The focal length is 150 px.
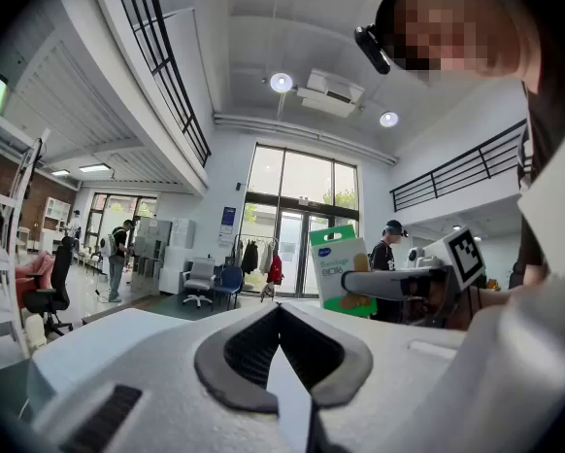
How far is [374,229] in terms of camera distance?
163.93 inches

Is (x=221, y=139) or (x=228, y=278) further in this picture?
(x=221, y=139)

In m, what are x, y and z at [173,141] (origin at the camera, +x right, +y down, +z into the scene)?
(-1.737, -1.388, 1.835)

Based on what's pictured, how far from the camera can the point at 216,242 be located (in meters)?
3.39

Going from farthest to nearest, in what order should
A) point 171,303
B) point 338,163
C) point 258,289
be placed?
point 338,163 → point 258,289 → point 171,303

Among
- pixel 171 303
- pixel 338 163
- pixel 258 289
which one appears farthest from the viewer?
pixel 338 163

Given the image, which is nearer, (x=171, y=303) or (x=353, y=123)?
(x=171, y=303)

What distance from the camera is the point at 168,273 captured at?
2616mm

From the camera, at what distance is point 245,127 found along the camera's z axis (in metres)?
3.91

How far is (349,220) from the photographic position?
443.7 centimetres

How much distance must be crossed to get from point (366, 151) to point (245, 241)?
193.05 inches

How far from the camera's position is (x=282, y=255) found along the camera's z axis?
3.91 m

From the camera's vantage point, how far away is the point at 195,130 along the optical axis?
2778 mm

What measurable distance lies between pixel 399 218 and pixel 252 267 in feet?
15.69

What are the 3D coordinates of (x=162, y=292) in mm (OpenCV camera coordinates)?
(-2732, 1483, 2580)

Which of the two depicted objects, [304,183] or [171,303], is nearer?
[171,303]

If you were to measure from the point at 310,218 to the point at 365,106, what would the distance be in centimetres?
394.0

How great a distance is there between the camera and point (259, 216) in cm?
392.7

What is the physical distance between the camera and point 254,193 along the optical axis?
397.8 centimetres

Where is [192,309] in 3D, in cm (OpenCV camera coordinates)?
(-158.9, 147.0, 212.1)

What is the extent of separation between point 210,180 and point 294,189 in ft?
7.89

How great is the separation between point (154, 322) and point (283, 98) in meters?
4.94

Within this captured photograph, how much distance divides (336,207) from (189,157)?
4.04 metres
